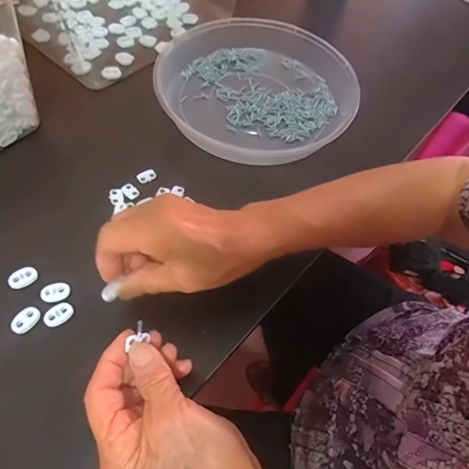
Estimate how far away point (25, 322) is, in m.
0.306
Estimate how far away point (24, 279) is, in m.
0.324
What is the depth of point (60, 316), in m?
0.311
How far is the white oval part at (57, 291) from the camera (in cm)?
32.1
